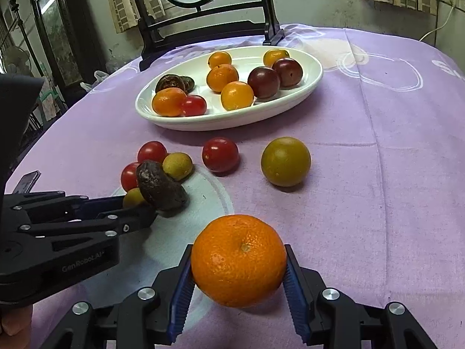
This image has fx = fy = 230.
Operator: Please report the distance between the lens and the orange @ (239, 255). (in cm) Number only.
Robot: 9
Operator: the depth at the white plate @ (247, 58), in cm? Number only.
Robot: 35
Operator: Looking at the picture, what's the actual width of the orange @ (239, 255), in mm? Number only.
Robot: 43
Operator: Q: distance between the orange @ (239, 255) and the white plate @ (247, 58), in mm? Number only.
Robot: 365
